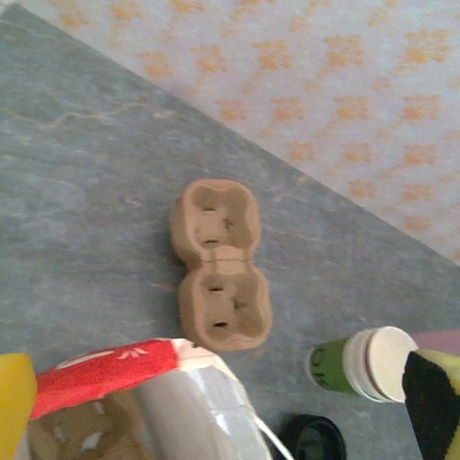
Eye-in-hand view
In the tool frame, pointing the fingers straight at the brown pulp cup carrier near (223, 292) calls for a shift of 1 cm to the right and 22 cm down.
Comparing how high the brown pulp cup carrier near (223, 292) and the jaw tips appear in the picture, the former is higher.
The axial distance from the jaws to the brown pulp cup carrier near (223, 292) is 35 cm.
